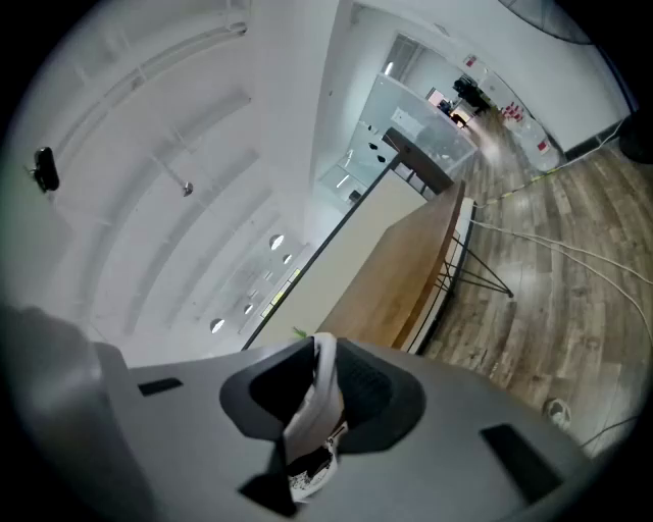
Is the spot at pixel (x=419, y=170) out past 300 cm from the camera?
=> No.
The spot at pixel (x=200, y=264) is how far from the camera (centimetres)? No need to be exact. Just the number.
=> 330
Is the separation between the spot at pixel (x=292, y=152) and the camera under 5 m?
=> Yes.
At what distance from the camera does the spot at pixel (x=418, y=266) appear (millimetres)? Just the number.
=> 409
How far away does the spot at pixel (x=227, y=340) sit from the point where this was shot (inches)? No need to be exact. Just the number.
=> 211
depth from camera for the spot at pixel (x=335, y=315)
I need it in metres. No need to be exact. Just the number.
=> 0.77
